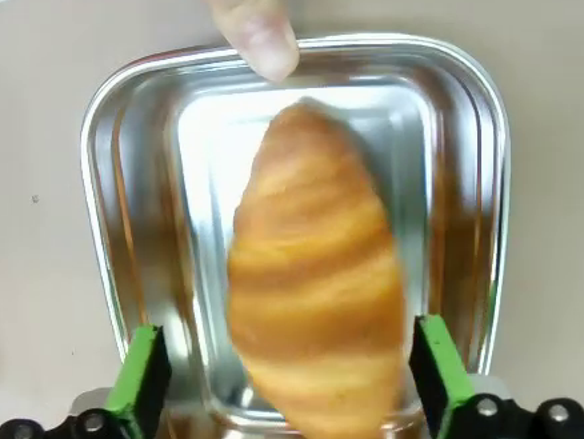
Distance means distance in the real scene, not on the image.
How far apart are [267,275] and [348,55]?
72 millimetres

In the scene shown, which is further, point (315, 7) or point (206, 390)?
point (206, 390)

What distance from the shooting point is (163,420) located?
0.182 m

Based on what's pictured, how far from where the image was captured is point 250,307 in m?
0.156

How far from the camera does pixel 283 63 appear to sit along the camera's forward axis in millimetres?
122

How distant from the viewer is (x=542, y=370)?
20.6 centimetres

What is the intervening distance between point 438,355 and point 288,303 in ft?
0.169

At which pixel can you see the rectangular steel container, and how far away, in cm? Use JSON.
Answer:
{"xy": [464, 115], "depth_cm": 14.8}

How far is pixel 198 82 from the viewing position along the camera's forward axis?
165mm

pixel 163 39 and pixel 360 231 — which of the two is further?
pixel 163 39

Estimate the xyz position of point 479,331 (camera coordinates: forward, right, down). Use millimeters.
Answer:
(145, 60, 36)

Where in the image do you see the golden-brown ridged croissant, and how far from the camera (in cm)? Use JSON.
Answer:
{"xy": [315, 291], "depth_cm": 14.8}

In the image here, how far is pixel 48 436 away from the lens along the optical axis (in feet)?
0.304

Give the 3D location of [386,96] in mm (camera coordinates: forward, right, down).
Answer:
(172, 35, -45)

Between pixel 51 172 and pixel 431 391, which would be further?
pixel 51 172

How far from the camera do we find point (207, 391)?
216 mm

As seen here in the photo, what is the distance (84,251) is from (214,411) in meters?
0.098

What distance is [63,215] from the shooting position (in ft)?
0.673

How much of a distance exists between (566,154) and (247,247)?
0.133 m
